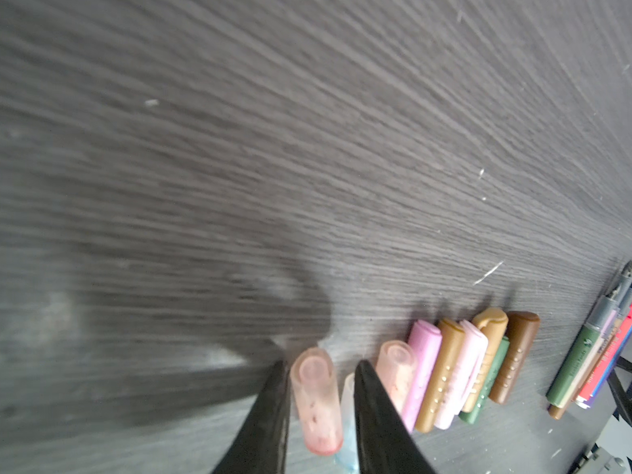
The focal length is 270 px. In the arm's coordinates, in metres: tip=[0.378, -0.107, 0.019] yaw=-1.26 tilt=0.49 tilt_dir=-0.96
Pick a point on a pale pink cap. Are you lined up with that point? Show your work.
Pale pink cap: pixel (315, 407)
Where the gripper would land: (318, 380)
Gap right in the picture ~ -0.002 m
Gap up in the picture ~ -0.008 m
Picture right, in the arm's axes = (cos(yaw), sin(yaw)) = (cos(-1.26), sin(-1.26)) = (0.306, -0.952)
Picture up, in the arm's axes = (-sin(yaw), cos(yaw)) = (0.952, 0.306)
Move = gap right * picture right + gap up * picture up = -0.002 * (0.306, -0.952) + (-0.008) * (0.952, 0.306) = (-0.008, -0.001) m
New position = tip + move = (0.378, -0.107) + (-0.008, -0.001) = (0.370, -0.108) m
Length of the move = sqrt((-0.008)**2 + (-0.001)**2) = 0.008 m
Lined up (within 0.02 m)? 0.008 < 0.02, so yes
